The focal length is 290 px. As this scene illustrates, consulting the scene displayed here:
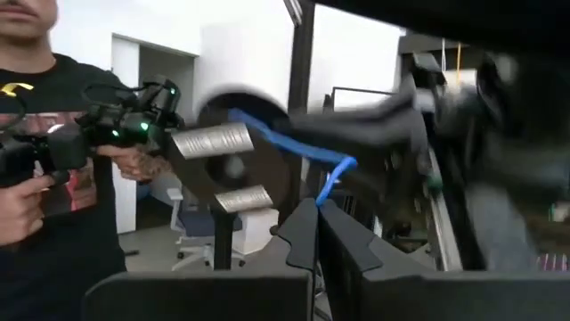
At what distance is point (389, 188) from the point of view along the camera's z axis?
165 millimetres

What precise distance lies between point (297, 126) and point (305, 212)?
0.288ft

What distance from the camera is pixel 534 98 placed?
0.127 meters

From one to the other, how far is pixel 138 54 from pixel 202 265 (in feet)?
7.702

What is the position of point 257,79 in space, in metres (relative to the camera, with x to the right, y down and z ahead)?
(-0.326, -0.816, 2.879)

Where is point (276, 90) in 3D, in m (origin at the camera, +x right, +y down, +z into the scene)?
(-0.136, -0.697, 2.835)

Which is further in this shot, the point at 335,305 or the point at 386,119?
the point at 386,119

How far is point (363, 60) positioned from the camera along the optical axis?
313.1 cm

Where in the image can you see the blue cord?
[331, 178]

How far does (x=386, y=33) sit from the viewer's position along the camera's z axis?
312.8 centimetres

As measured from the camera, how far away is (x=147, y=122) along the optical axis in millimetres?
595

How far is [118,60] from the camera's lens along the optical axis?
9.763ft

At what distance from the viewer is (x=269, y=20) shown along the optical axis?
9.201 feet

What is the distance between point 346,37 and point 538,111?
10.816 feet

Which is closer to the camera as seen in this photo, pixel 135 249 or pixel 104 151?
pixel 104 151

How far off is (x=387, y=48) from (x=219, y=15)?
6.101 feet

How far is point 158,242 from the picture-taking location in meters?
3.053

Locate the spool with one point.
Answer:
(237, 160)
